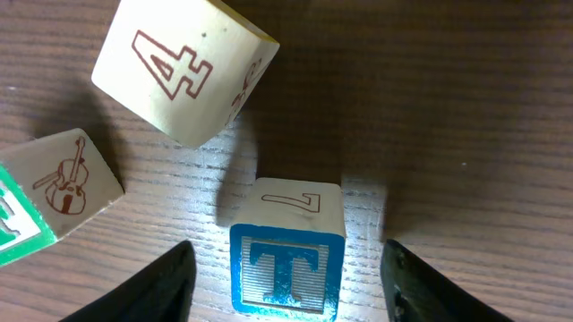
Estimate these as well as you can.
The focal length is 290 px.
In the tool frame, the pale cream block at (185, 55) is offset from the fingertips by 2.1cm to the left, 6.6cm up and 0.7cm back.
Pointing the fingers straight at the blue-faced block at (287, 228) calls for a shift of 0.1cm to the right and 2.2cm up.
